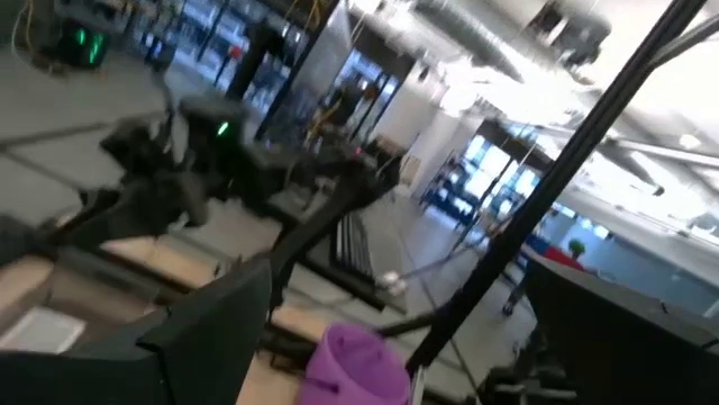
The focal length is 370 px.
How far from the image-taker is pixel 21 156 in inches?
84.20

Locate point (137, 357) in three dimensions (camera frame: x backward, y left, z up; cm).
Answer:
(-5.5, 3.4, -2.3)

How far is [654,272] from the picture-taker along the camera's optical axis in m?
4.434

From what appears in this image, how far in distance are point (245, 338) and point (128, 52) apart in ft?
19.856

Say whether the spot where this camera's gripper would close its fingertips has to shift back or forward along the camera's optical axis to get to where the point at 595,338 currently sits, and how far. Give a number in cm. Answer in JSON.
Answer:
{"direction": "back", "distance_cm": 3.1}

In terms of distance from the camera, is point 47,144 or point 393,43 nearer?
point 47,144

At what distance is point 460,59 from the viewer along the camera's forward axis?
4.944 metres

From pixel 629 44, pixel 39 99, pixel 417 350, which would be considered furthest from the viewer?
pixel 629 44

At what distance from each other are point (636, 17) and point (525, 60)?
4.091ft

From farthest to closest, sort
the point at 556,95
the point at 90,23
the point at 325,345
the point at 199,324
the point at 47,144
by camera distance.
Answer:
the point at 556,95 > the point at 90,23 > the point at 47,144 > the point at 325,345 > the point at 199,324

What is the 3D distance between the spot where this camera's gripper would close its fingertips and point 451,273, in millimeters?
4993

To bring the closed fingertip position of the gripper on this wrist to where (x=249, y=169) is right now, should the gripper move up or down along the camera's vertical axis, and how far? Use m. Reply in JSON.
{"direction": "up", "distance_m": 0.067}

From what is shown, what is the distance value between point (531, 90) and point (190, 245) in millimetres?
4123

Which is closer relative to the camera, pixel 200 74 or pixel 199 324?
pixel 199 324

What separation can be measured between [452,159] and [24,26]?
4.814 meters

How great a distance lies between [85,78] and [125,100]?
0.426 metres

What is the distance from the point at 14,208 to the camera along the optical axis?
1.774 metres

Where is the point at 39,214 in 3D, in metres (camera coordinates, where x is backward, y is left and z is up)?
(-1.834, 1.643, -0.041)

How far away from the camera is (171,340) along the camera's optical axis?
61mm

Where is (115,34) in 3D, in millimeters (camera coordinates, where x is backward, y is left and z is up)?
(-4188, 2877, 1998)

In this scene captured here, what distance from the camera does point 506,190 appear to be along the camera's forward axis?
507.2 centimetres

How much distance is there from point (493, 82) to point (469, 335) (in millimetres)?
3317

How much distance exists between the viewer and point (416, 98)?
16.773 ft

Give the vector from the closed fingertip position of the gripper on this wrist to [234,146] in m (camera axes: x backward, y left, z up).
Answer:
(-0.335, 0.167, 0.092)

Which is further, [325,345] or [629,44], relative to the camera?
[629,44]

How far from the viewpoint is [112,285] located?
555 mm

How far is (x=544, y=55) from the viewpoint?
403.4 cm
